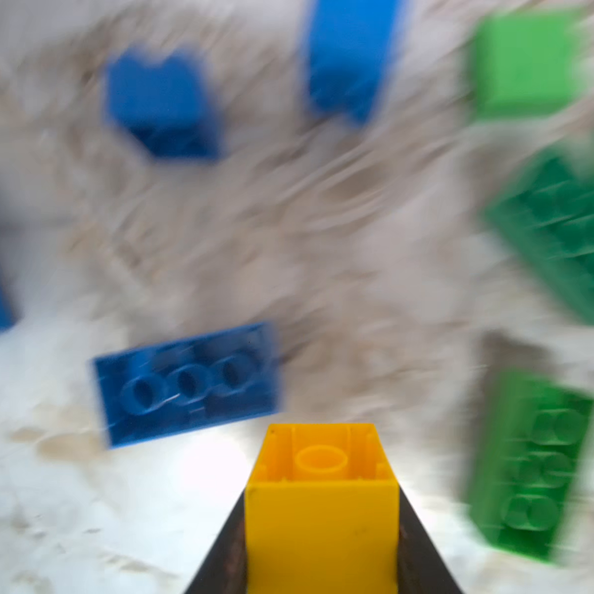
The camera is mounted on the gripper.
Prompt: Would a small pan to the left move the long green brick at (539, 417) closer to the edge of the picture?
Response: yes

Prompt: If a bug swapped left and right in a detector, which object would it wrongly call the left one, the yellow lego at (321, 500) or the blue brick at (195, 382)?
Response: the yellow lego

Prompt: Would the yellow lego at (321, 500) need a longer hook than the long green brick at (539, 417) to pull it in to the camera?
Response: no

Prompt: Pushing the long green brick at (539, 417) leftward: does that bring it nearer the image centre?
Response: yes

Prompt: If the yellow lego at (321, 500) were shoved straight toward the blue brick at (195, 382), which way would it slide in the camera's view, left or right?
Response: left

